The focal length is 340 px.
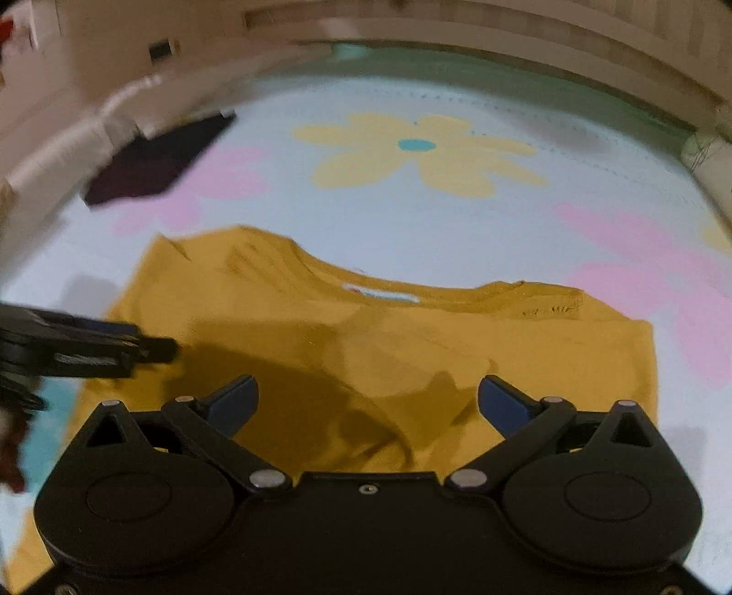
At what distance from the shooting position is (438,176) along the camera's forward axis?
0.34 metres

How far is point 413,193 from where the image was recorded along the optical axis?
0.33 metres

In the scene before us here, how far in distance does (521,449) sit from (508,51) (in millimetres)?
971

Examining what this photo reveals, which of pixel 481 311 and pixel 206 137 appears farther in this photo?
pixel 206 137

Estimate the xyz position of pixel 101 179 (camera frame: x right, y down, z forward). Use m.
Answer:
(-0.428, -0.199, 0.387)

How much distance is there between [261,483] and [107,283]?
321mm

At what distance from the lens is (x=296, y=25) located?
0.77m

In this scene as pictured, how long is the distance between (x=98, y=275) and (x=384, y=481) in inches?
14.29

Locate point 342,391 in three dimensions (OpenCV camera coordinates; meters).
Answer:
(-0.016, 0.049, 0.188)

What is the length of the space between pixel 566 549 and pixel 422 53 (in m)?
0.99

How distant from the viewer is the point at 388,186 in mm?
334

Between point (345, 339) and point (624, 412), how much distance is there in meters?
0.16

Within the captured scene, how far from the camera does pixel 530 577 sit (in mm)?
33

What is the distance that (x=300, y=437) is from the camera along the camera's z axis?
6.74 inches

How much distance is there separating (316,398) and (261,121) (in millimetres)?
484

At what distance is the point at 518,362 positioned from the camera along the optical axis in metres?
0.19

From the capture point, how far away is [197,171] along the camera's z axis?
38.9 centimetres

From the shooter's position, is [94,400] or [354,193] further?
[354,193]

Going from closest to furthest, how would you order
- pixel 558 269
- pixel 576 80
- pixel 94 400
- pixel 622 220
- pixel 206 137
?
pixel 94 400 → pixel 558 269 → pixel 622 220 → pixel 206 137 → pixel 576 80

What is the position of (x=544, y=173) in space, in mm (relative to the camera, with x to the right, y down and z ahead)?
(207, -158, 352)

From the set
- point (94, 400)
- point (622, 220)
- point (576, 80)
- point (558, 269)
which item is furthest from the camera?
point (576, 80)

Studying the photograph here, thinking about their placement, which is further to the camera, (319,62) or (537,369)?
(319,62)

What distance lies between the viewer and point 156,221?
32.2 cm
